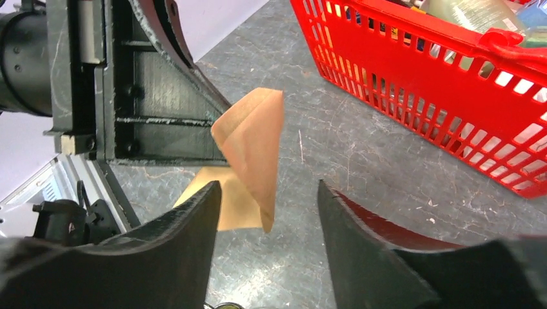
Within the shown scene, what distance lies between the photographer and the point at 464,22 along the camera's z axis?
394 millimetres

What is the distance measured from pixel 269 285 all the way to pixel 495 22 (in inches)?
19.10

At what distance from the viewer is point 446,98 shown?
1.042 feet

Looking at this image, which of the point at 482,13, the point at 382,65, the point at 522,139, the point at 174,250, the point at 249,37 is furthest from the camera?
the point at 249,37

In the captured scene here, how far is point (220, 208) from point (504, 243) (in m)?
0.126

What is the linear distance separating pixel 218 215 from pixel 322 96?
434 millimetres

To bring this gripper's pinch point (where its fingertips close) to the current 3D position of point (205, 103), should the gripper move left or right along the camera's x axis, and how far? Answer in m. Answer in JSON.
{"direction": "left", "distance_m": 0.034}

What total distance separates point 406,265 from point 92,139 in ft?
0.486

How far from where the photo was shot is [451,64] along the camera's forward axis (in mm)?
275

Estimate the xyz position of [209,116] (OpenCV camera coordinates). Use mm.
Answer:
(-34, -21, 151)

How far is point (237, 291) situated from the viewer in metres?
0.416

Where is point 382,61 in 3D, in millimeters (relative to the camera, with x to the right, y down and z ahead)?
(140, -120, 353)

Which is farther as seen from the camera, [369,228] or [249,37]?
[249,37]

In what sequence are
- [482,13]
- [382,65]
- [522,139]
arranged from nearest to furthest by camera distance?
[522,139]
[382,65]
[482,13]

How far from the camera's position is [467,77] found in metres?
0.270

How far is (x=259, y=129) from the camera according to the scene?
0.131m

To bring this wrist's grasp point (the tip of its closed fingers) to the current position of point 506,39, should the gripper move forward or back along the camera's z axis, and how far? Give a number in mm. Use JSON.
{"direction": "forward", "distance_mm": 56}

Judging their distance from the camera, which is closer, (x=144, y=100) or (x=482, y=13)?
(x=144, y=100)

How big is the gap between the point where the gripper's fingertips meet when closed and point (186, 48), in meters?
0.104

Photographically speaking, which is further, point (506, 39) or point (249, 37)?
point (249, 37)

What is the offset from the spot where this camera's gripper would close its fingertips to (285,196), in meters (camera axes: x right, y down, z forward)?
(0.024, 0.051, 0.314)

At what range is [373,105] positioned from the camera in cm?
47.3

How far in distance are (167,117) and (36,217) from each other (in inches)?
14.59

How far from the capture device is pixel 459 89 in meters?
0.291

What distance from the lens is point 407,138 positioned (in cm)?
44.8

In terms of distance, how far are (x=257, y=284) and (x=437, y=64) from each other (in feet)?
1.214

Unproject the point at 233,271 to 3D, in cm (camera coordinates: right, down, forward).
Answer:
(-6.0, 18.2, 43.1)
